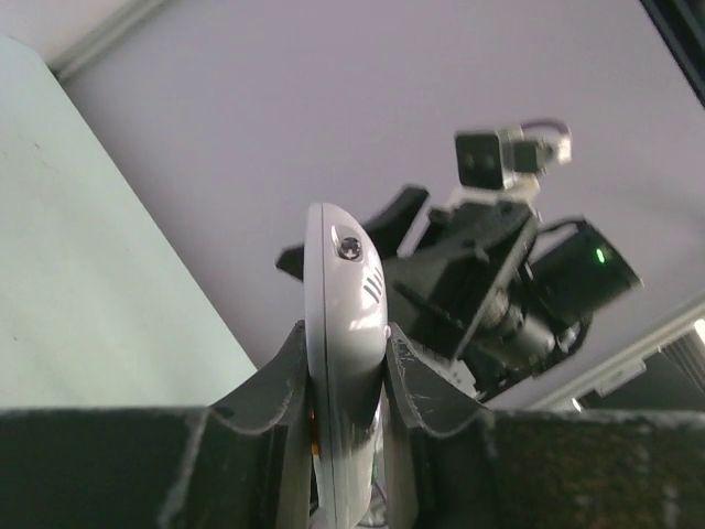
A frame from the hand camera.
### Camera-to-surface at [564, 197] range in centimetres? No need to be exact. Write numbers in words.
seventy-eight centimetres

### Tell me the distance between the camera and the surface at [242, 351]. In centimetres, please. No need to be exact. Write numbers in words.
seventy-nine centimetres

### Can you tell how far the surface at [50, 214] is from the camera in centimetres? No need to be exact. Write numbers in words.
fifty-three centimetres

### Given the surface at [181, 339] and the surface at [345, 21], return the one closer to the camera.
the surface at [181, 339]

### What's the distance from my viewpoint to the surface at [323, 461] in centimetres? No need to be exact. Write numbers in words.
eleven centimetres

